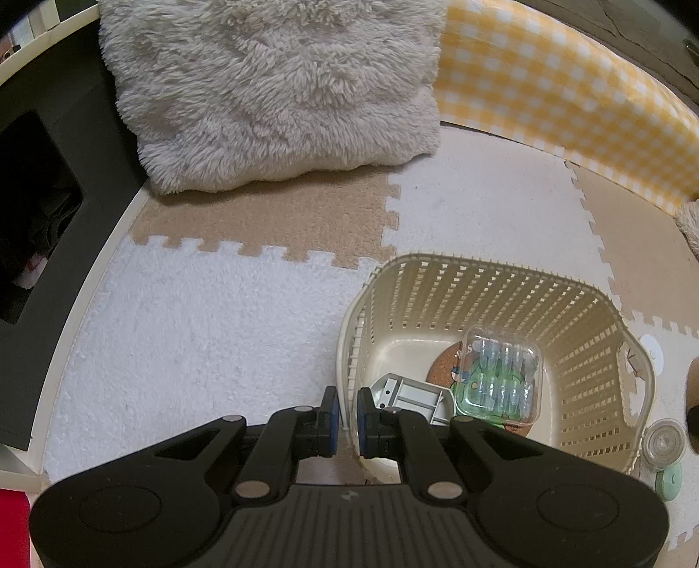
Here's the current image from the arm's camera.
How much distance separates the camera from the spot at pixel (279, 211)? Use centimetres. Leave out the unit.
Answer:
32.2
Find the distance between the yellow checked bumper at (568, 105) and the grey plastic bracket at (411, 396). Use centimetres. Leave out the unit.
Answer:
45.5
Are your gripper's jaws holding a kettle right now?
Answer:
No, there's no kettle in them.
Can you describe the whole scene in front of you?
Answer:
A cream slotted plastic basket sits on a floor of white and tan interlocking mats, with a few items inside, including a clear case and a grey plastic piece. Behind it are a shaggy grey cushion and a yellow and white checked fabric. Your black gripper is at the near edge of the basket, and a dark piece of furniture stands on the left.
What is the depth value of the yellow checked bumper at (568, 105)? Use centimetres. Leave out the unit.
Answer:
30.7
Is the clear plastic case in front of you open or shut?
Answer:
The clear plastic case looks shut.
